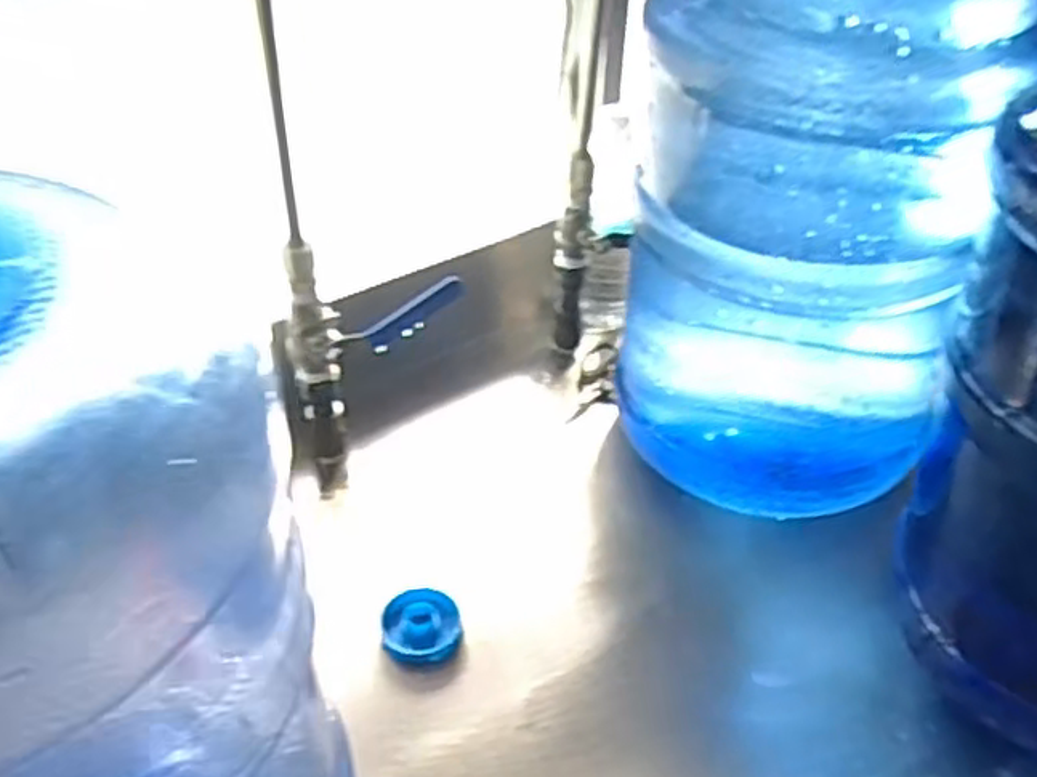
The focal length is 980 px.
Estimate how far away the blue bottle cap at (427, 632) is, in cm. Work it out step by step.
Edges: (381, 628), (463, 628)
Real span ≈ 5.6 cm
Span in the image = 463 - 381 = 82 px
Distance = focal length · real span / span in the image = 980 · 5.6 / 82 = 66.9 cm
